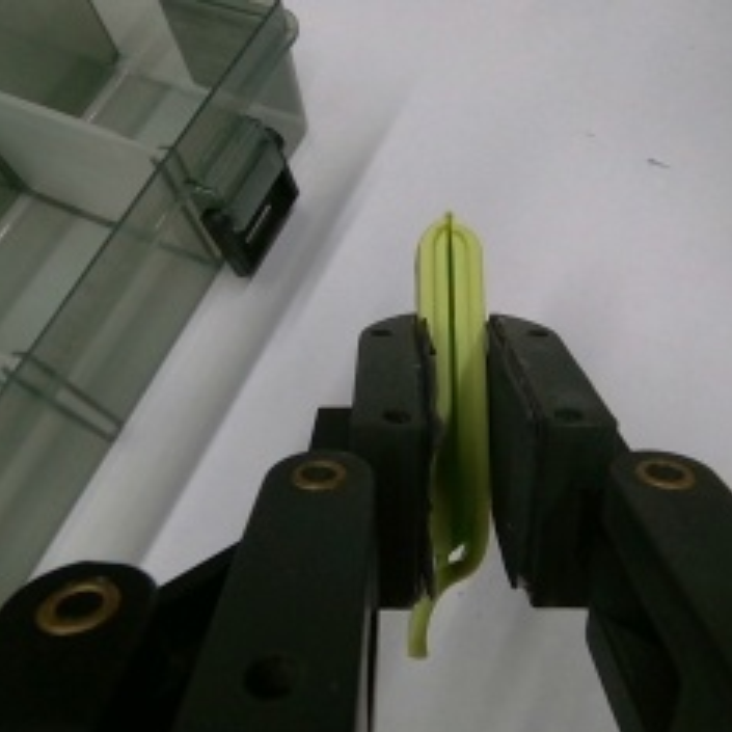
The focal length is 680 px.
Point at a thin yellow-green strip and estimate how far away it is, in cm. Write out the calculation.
Location: (456, 331)
Edge pixels: (449, 587), (456, 220)
Size in pixels = √((456 − 449)² + (587 − 220)²) = 367 px
True size ≈ 5.2 cm
Distance = focal length × true size ÷ size in pixels = 680 × 5.2 ÷ 367 = 9.6 cm
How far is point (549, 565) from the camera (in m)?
0.080
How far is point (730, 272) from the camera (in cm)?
16.4
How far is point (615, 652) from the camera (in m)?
0.073
